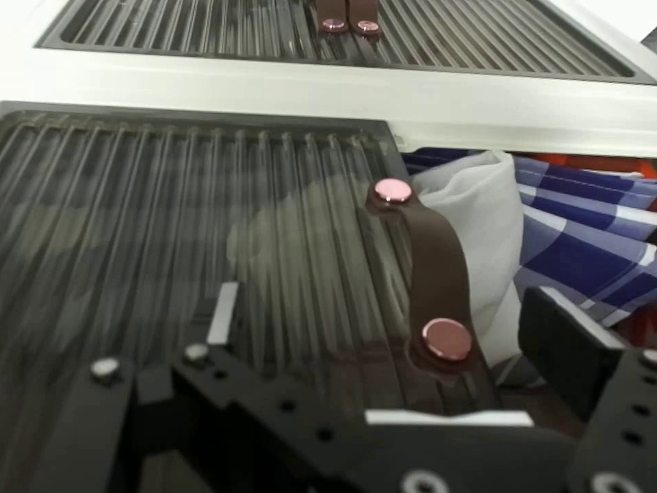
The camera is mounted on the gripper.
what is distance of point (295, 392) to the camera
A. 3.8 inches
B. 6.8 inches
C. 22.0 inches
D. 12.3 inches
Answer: A. 3.8 inches
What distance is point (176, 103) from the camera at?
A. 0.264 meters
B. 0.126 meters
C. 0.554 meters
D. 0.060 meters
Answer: A. 0.264 meters
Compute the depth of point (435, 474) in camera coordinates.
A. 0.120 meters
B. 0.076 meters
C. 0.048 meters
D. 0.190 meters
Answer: B. 0.076 meters
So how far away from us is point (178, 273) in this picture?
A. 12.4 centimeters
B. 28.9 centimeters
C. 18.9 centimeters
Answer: C. 18.9 centimeters
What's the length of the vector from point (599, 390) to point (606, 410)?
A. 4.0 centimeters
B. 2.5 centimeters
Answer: A. 4.0 centimeters
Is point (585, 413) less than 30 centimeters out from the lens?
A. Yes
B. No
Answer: A. Yes
